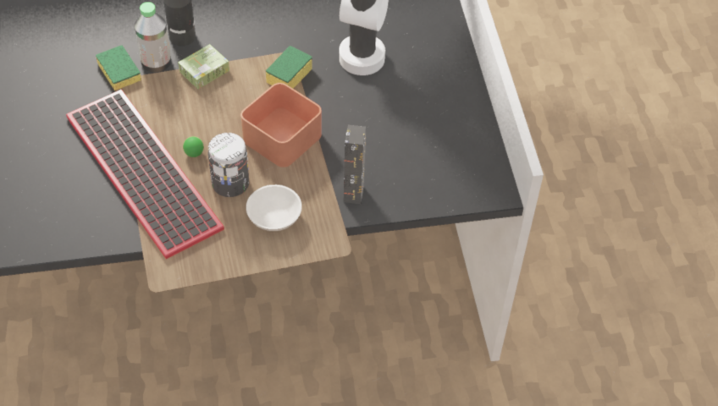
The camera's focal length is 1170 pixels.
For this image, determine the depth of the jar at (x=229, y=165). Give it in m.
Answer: 2.27
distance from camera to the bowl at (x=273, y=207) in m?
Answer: 2.34
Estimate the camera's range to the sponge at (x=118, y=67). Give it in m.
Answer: 2.53
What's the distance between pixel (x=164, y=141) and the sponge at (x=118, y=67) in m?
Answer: 0.22
